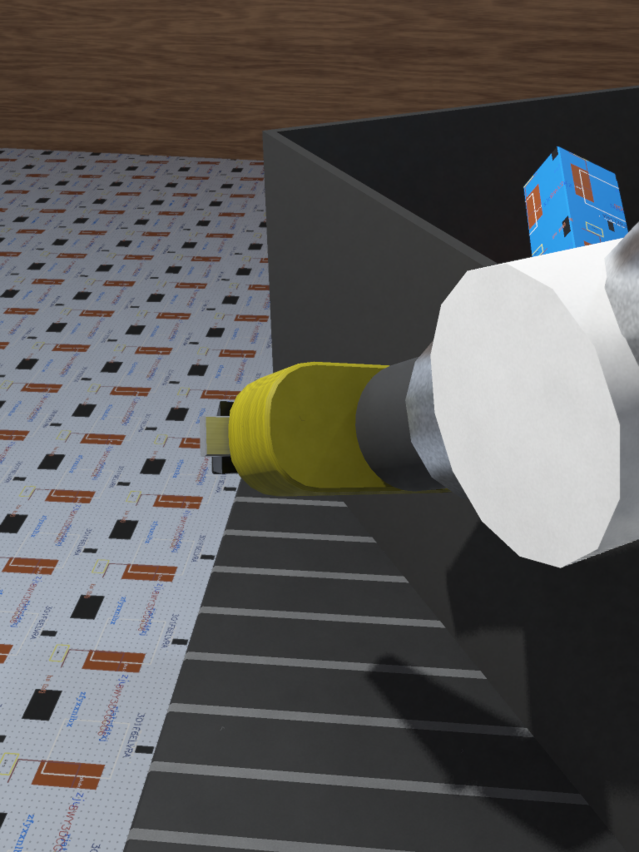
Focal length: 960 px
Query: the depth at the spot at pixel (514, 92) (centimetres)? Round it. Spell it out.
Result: three hundred thirty-eight centimetres
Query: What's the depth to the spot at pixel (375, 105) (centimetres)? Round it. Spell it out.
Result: three hundred fifty-one centimetres
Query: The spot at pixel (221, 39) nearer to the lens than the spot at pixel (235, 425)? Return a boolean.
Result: false
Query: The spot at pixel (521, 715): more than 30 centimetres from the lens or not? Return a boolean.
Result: true
